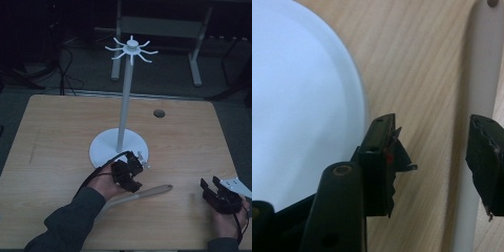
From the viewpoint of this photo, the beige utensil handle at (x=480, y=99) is 14cm away.
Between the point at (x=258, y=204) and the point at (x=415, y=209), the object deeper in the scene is the point at (x=415, y=209).
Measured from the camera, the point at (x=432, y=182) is 15cm away.
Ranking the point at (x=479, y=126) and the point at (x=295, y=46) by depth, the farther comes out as the point at (x=295, y=46).
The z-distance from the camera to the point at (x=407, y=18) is 17cm.
